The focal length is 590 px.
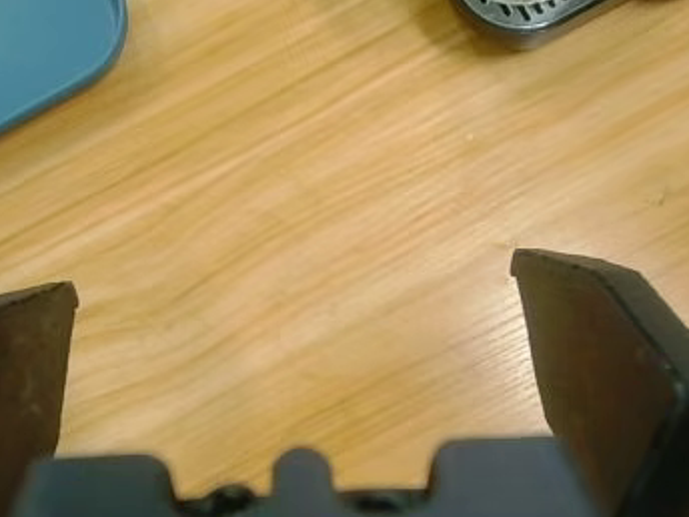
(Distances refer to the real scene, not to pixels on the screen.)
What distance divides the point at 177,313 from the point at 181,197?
0.176ft

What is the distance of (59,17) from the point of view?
11.11 inches

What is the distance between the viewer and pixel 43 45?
279 mm

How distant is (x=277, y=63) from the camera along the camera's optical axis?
0.286 metres

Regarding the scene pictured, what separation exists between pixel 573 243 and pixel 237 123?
0.529ft

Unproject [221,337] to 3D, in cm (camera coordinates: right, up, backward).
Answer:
(-5.5, -3.5, -26.1)

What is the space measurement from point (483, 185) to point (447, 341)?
73 millimetres

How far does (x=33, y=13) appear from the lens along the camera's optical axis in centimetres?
28.2

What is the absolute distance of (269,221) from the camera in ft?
0.893

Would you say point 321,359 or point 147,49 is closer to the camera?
point 321,359

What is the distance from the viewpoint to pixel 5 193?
0.268 m

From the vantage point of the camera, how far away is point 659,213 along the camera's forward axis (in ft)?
0.922

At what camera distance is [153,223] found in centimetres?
26.9

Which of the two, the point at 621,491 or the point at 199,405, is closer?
the point at 621,491

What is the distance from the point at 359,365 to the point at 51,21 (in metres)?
0.215

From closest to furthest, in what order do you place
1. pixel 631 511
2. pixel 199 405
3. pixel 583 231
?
pixel 631 511
pixel 199 405
pixel 583 231

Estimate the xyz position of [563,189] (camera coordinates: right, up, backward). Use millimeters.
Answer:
(98, 30, -281)

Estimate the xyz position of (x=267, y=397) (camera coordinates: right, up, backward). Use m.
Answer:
(-0.034, -0.062, -0.257)

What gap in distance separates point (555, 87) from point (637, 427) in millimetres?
236

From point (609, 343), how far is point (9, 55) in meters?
0.290

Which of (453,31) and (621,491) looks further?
(453,31)

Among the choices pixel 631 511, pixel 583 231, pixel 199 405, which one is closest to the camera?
pixel 631 511

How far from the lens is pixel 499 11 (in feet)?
0.875
